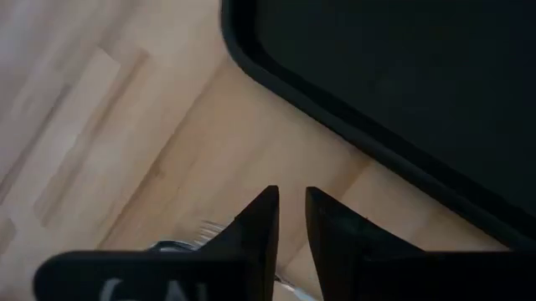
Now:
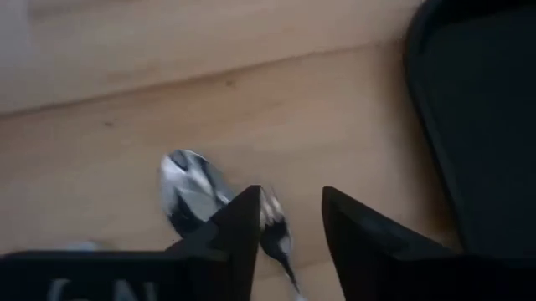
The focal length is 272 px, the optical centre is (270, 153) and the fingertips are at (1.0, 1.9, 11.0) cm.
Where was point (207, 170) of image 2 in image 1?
[178, 245]
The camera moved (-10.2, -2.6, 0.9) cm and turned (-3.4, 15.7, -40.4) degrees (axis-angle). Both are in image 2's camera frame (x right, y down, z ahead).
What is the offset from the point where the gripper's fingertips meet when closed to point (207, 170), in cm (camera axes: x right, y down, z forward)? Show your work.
Same point in image 1: (178, 245)
Lens distortion: small
Corrected for the turn = (178, 245) rotated by (3.4, -15.7, 40.4) degrees = (50, 121)
Parallax in x = 50 - 207 = -157 px
Pixels from centre = 50 - 270 = -220 px
Depth = (focal length * move right - pixels from centre * move ahead) / parallax = (272 * (-10.2) - (-220) * 0.9) / (-157) = (-2774.4 - (-198)) / (-157) = -2576.4 / (-157) = 16.4 cm
Right of the camera = (x - centre x) * depth / focal length = (207 - 270) * 16.4 / 272 = -3.8 cm
Down from the camera = (y - centre y) * depth / focal length = (170 - 153) * 16.4 / 272 = 1.0 cm
From the fingertips = (right, down, depth) - fingertips = (-3.8, 1.0, 16.4) - (1.0, 1.9, 11.0) = (-4.8, -0.9, 5.4) cm
Would the fingertips close on that exact spot? no
